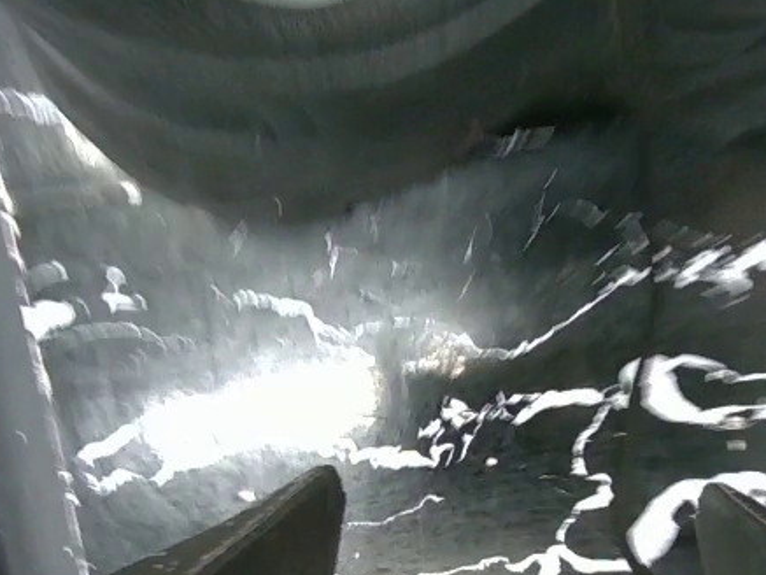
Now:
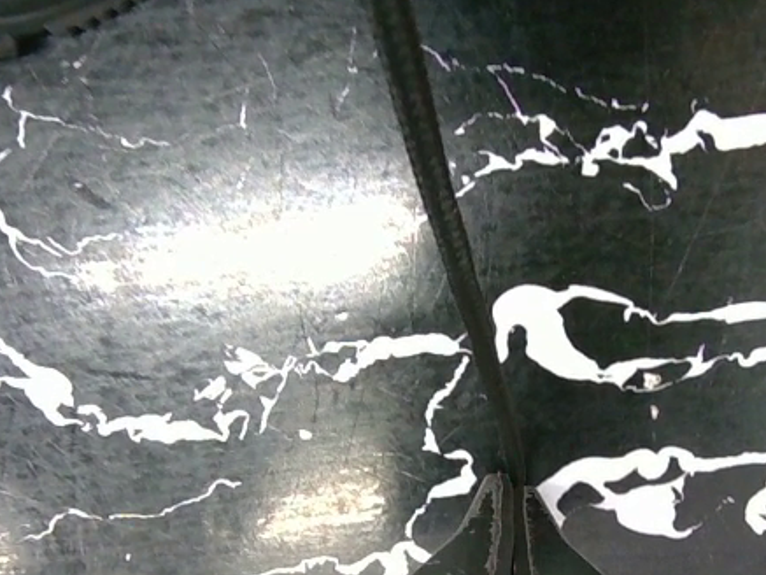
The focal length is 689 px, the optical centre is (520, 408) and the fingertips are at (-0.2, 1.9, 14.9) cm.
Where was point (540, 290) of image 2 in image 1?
[658, 358]
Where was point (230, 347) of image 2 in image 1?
[447, 398]
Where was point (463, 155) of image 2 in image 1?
[611, 269]
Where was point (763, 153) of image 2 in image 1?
out of view
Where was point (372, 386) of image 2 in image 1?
[541, 426]
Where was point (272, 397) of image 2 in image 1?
[471, 434]
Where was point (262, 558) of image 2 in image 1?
[453, 557]
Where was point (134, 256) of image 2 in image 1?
[391, 337]
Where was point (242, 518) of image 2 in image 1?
[442, 525]
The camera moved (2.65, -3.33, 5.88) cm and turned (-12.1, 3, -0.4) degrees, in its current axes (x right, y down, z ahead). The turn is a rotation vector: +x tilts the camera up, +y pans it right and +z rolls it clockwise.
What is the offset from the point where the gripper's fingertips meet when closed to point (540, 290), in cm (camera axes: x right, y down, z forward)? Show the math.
Same point in image 1: (658, 358)
Lens distortion: small
Corrected for the turn = (658, 358) rotated by (12.1, -3, 0.4) degrees = (626, 209)
Disparity in x = 626 - 540 = 86 px
Pixels from centre = 626 - 520 = 106 px
Depth = (focal length * move right - pixels from centre * move ahead) / disparity = (689 * 2.65 - 106 * 5.88) / 86 = (1825.85 - 623.28) / 86 = 1202.57 / 86 = 14.0 cm
Right of the camera = (x - centre x) * depth / focal length = (540 - 520) * 14.0 / 689 = 0.4 cm
Down from the camera = (y - centre y) * depth / focal length = (290 - 408) * 14.0 / 689 = -2.4 cm
Offset = (right, down, depth) - fingertips = (0.4, -2.4, 14.0) - (-0.2, 1.9, 14.9) = (0.6, -4.3, -0.9) cm
Between the fingers? no
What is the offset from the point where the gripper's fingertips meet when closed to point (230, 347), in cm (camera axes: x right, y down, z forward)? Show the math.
Same point in image 1: (447, 398)
Lens distortion: small
Corrected for the turn = (447, 398) rotated by (12.1, -3, 0.4) degrees = (408, 248)
Disparity in x = 408 - 230 = 178 px
Pixels from centre = 408 - 520 = -112 px
Depth = (focal length * move right - pixels from centre * move ahead) / disparity = (689 * 2.65 - (-112) * 5.88) / 178 = (1825.85 - (-658.56)) / 178 = 2484.41 / 178 = 14.0 cm
Right of the camera = (x - centre x) * depth / focal length = (230 - 520) * 14.0 / 689 = -5.9 cm
Down from the camera = (y - centre y) * depth / focal length = (347 - 408) * 14.0 / 689 = -1.2 cm
Offset = (right, down, depth) - fingertips = (-5.9, -1.2, 14.0) - (-0.2, 1.9, 14.9) = (-5.7, -3.1, -0.9) cm
Between the fingers? no
